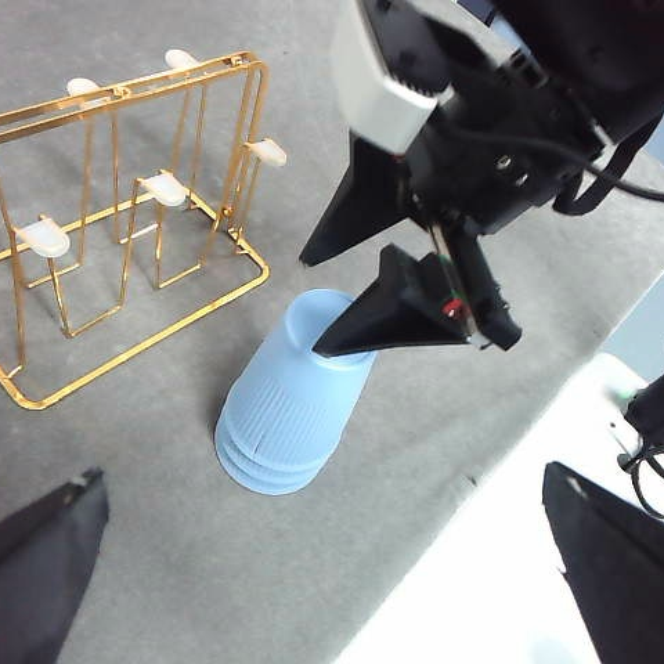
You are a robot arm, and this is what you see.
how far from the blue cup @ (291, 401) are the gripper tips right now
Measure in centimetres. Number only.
24.4
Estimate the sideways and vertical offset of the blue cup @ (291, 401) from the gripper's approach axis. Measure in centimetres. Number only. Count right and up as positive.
[-2.2, -9.5]
